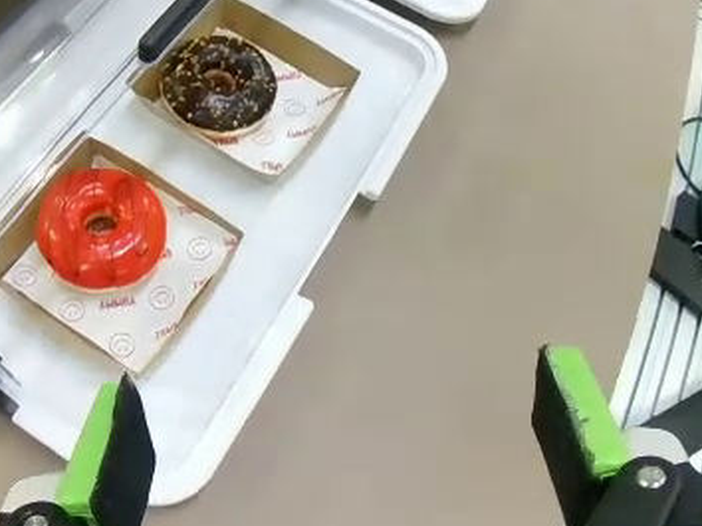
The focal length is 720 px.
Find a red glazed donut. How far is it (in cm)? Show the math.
Pixel: (104, 219)
Opposite edges: (36, 230), (165, 230)
Size in pixels = 165 - 36 = 129 px
True size ≈ 9.1 cm
Depth = focal length · true size / size in pixels = 720 · 9.1 / 129 = 50.8 cm
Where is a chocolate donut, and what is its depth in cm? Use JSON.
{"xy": [219, 84], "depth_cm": 56.8}
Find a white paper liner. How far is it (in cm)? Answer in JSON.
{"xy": [129, 322], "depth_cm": 48.7}
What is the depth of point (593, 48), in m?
0.690
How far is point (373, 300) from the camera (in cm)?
52.6
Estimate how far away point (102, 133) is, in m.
0.560
